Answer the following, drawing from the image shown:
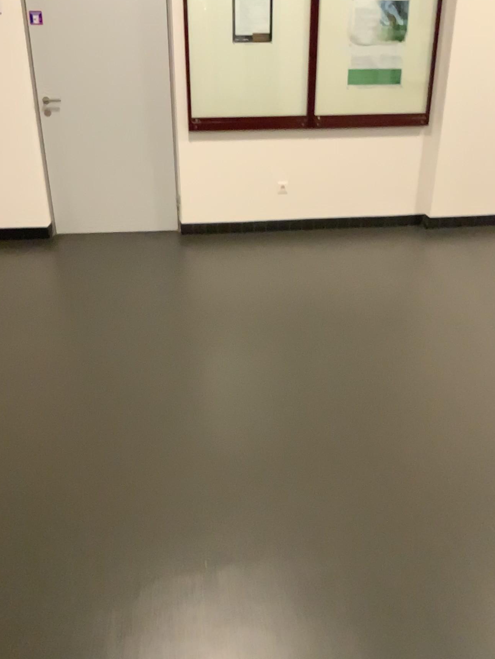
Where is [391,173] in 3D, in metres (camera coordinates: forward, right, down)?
(4.88, 1.14, -1.24)

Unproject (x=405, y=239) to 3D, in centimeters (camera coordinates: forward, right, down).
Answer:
(464, 119, -68)

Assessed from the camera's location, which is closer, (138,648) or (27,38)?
(138,648)

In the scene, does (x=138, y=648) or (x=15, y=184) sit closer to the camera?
(x=138, y=648)

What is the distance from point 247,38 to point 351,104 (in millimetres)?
910

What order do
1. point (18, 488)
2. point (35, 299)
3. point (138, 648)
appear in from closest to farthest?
1. point (138, 648)
2. point (18, 488)
3. point (35, 299)

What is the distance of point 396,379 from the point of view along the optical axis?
277 cm

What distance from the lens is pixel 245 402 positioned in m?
2.60

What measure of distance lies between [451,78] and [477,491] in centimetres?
347

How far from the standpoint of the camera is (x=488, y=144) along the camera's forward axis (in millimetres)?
4797

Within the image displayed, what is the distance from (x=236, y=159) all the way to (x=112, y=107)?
1.00 meters

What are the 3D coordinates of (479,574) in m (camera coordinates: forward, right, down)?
(1.78, 0.67, 0.70)

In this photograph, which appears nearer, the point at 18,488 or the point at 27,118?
the point at 18,488

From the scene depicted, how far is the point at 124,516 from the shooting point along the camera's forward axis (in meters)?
1.99

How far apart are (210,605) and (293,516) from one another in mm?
424

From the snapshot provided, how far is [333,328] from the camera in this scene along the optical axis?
128 inches

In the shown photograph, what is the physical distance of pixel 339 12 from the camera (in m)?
4.33

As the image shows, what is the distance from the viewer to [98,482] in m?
2.14

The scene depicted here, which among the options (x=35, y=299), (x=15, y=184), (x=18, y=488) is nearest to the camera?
(x=18, y=488)

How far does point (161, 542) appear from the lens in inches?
74.2

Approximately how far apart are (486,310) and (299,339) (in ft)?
3.67

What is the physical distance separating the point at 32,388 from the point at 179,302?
1104 mm

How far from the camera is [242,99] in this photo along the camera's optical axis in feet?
14.8
